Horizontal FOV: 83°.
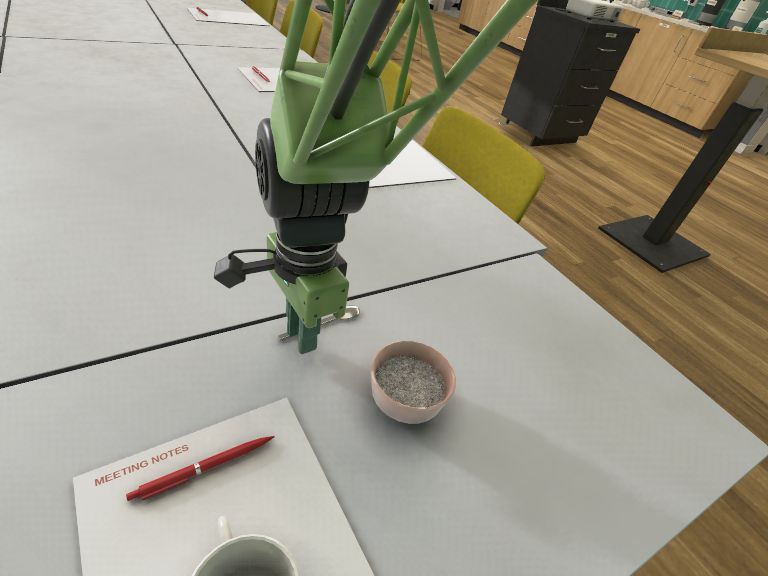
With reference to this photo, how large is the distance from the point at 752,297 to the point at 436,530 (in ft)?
8.739

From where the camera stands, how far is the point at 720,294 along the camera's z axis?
2.255 meters

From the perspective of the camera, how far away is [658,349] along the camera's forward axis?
184.3 cm

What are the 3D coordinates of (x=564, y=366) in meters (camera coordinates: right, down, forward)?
(0.260, 0.113, 0.623)

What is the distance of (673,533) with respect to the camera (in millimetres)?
463

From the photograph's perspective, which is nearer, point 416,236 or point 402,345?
point 402,345

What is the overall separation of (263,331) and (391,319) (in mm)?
182

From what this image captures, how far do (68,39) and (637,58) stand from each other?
535.0 centimetres

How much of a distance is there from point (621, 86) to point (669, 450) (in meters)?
5.575

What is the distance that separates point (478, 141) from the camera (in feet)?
3.784

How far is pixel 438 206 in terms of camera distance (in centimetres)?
91.6

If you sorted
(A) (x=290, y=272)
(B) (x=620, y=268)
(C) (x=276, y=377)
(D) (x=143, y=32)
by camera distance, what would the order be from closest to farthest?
(A) (x=290, y=272) → (C) (x=276, y=377) → (D) (x=143, y=32) → (B) (x=620, y=268)

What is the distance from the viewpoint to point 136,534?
0.378m

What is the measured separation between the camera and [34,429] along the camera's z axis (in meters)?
0.434

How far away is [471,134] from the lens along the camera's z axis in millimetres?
1169

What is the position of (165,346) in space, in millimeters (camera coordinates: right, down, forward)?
(-274, 73, 543)

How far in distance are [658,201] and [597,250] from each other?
107.5 centimetres

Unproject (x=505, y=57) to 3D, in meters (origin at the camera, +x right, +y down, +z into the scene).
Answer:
(1.656, -3.143, 5.891)

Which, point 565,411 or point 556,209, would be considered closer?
point 565,411

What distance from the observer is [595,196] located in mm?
2926

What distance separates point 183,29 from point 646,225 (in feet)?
8.740

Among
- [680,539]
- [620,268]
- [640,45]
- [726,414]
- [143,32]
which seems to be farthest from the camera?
[640,45]

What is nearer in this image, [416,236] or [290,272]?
[290,272]
